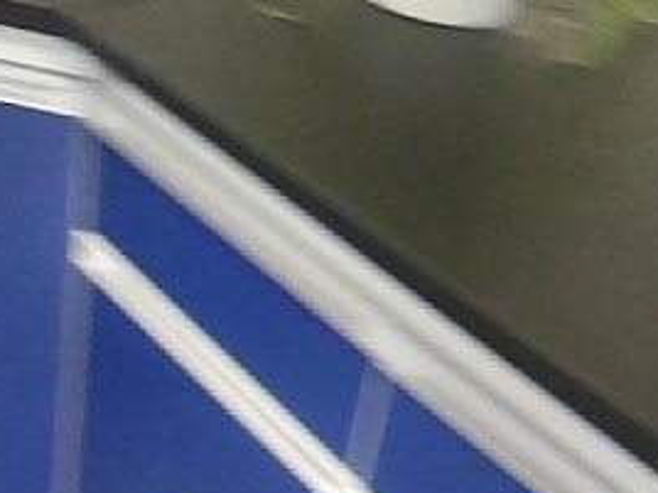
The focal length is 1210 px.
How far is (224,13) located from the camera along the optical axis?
107.1 cm

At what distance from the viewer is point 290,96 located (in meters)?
0.94

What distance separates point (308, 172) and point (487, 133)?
17.3cm

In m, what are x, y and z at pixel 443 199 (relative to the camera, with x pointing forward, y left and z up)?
(0.827, -0.077, 0.031)

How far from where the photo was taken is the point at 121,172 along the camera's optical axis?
104.9 cm

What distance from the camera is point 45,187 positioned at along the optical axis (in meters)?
1.11

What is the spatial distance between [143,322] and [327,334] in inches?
10.49

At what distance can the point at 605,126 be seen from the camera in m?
0.98

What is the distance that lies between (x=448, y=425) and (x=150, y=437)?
0.42 m

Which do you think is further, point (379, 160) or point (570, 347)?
point (379, 160)

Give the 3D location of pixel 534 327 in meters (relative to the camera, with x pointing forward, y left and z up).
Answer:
(0.703, -0.117, -0.047)

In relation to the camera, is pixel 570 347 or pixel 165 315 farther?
pixel 165 315

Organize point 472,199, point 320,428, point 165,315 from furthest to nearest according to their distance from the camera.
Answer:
point 165,315
point 320,428
point 472,199

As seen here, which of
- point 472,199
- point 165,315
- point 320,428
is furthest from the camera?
point 165,315

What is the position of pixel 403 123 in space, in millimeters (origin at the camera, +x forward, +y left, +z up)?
(930, -56, 92)

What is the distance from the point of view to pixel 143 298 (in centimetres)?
107.1

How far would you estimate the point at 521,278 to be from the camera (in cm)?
75.1

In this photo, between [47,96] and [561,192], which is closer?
[561,192]

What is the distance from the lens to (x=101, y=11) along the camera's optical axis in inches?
40.57

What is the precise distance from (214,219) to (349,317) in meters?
0.16

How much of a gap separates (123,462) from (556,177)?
53.8cm

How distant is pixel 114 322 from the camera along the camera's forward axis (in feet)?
3.69

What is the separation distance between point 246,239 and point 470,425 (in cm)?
24.2
